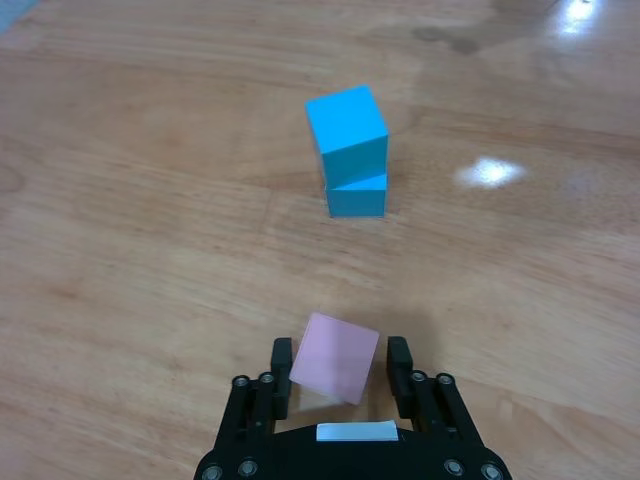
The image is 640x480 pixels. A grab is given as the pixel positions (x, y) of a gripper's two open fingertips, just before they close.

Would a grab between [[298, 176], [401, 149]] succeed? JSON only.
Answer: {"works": true}

